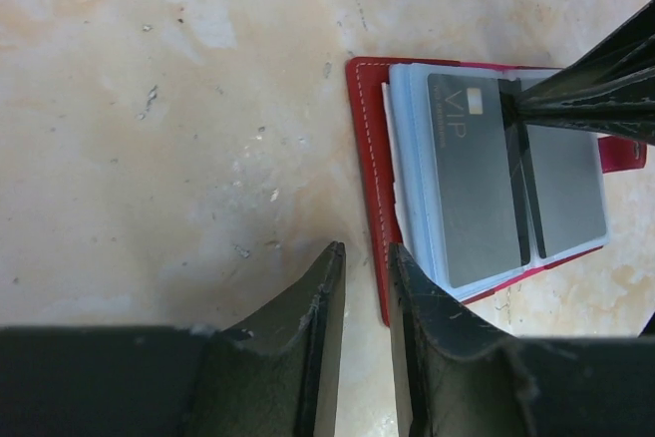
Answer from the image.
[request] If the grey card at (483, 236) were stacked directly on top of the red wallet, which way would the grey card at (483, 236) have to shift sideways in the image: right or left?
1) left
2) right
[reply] 2
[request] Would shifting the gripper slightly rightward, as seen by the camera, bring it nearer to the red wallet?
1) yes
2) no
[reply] 1
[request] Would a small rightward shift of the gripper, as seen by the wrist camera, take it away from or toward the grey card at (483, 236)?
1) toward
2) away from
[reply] 1
